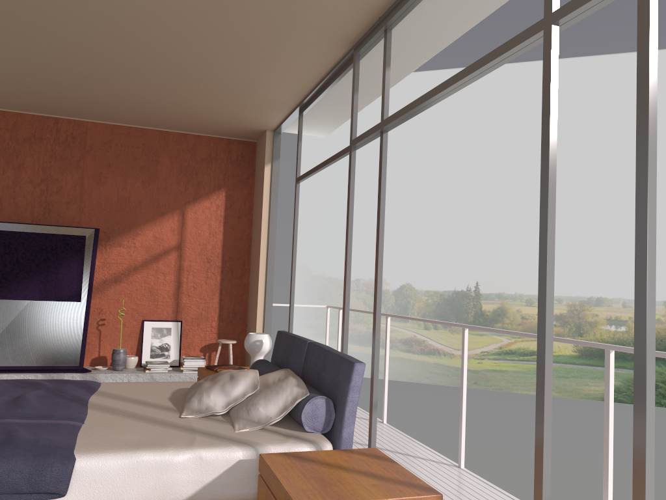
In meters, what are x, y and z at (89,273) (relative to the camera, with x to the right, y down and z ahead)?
(-2.69, 0.26, 6.36)

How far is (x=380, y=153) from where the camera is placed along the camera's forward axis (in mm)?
3909

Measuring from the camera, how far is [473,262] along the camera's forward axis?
22552 millimetres

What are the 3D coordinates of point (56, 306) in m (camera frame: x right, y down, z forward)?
(-2.98, 0.61, 6.22)

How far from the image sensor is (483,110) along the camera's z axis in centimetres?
2286

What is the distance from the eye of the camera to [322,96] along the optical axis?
538 centimetres

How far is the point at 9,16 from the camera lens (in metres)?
4.17

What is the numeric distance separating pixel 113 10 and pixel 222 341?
3.99 meters

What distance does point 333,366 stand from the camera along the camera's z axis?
316cm

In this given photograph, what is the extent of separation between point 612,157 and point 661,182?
1821 mm

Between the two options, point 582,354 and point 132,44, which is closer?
point 132,44

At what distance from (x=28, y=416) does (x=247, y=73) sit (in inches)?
131

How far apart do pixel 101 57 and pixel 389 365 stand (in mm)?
20038

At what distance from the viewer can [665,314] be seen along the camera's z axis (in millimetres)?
20124

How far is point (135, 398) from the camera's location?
357cm

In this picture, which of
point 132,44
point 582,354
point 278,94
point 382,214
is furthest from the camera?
point 582,354

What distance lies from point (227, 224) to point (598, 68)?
19188mm

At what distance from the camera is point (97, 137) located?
6852 millimetres

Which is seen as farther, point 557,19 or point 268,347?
point 268,347

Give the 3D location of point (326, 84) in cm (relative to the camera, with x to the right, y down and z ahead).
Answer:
(-6, -149, 521)

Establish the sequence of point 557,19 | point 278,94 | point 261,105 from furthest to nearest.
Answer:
point 261,105
point 278,94
point 557,19

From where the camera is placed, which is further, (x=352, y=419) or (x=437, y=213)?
(x=437, y=213)

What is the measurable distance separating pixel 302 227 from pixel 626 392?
46.0 feet
